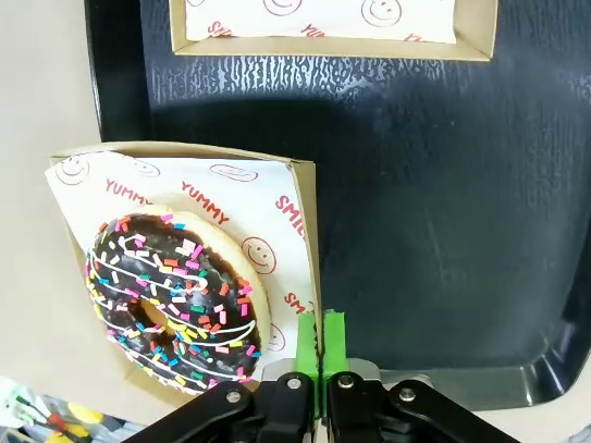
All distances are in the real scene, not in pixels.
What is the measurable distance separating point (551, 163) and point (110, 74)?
23.3cm

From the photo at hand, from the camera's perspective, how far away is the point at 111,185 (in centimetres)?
13.9

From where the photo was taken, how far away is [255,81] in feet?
0.61

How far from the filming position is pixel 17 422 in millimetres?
615

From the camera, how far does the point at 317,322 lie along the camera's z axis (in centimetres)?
13.2

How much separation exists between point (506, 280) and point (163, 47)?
23.1cm

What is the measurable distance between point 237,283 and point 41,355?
13.08 inches

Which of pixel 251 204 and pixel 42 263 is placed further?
pixel 42 263

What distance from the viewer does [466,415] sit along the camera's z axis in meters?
0.08

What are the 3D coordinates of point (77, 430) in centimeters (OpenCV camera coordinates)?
(-46.3, 43.1, 65.9)

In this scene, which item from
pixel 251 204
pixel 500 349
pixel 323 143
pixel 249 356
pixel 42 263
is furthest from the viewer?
pixel 42 263

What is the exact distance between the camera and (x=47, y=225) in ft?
0.82

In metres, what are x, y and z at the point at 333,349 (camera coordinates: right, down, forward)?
(0.012, 0.040, 0.117)

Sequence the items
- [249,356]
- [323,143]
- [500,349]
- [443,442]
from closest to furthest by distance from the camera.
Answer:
[443,442], [249,356], [323,143], [500,349]

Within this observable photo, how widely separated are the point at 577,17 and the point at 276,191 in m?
0.17

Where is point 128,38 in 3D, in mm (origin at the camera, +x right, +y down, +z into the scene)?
(-88, -95, 179)

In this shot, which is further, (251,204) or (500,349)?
(500,349)

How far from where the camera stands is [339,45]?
150 millimetres

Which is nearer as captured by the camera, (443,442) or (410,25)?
(443,442)

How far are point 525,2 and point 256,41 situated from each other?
0.421 feet

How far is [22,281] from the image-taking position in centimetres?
28.9

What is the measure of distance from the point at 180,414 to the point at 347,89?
0.15 metres

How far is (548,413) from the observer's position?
0.843ft
